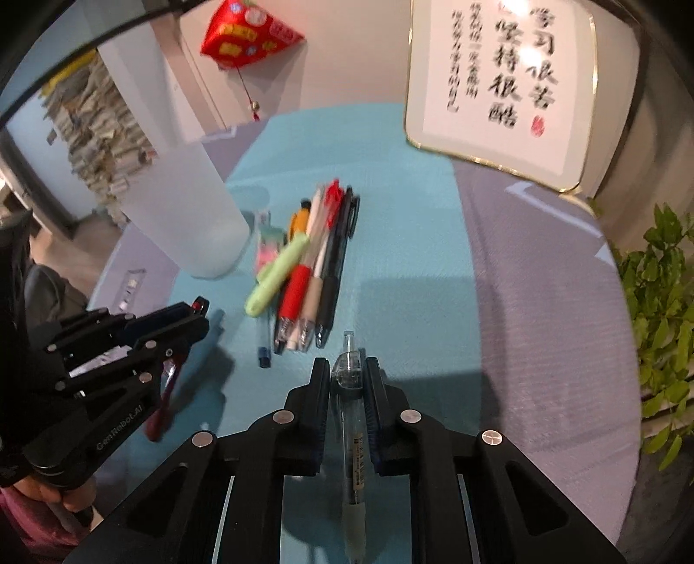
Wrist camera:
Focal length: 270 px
the surface at x=131, y=268 depth (centimeters):
24.5
the surface at x=509, y=154 depth from viewpoint (centimeters):
19.7
farther target (the surface at x=456, y=259, the surface at x=185, y=153):
surface at x=456, y=259
which farther the surface at x=438, y=437 vs the surface at x=148, y=378:
surface at x=148, y=378
